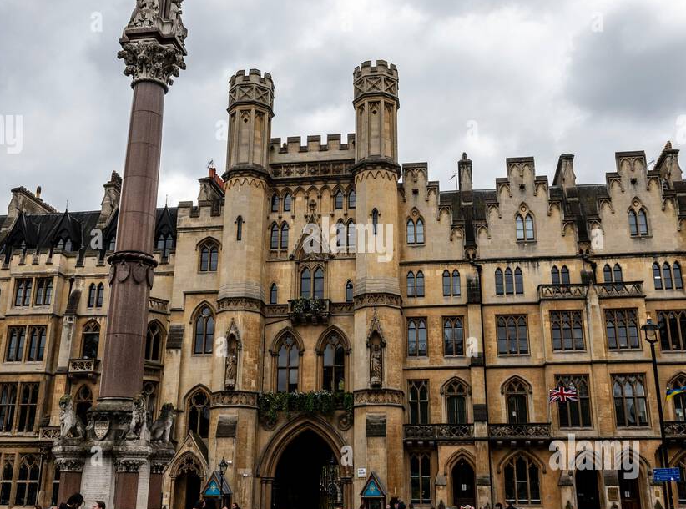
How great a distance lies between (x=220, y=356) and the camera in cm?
3525

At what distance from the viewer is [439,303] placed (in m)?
37.2

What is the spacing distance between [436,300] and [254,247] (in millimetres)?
10696

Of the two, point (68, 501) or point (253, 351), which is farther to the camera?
point (253, 351)

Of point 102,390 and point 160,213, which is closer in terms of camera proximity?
point 102,390

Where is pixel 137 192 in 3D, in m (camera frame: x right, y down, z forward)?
(-5.90, -1.77, 19.17)

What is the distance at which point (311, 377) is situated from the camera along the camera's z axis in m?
35.9

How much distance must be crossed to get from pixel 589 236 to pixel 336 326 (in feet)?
49.3

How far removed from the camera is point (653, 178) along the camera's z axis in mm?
37645

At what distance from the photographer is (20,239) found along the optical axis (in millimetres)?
45551

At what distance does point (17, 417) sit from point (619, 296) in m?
35.1

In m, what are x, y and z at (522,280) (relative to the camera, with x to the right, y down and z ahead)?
(10.00, 1.48, 36.96)

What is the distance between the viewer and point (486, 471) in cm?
3294

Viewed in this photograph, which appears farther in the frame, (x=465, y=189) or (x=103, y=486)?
(x=465, y=189)

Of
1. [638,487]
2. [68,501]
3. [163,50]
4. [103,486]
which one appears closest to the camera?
[68,501]

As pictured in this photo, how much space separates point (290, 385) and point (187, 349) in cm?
641

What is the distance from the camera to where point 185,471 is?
3386 centimetres

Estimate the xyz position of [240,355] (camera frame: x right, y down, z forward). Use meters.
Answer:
(-5.42, 5.34, 35.06)

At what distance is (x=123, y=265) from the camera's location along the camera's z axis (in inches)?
722

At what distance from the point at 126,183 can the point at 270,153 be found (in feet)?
70.0

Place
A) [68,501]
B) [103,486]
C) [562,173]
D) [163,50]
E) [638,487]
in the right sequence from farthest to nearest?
[562,173] > [638,487] > [163,50] > [103,486] > [68,501]

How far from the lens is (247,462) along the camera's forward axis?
33450mm

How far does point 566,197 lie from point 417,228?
9.41 m
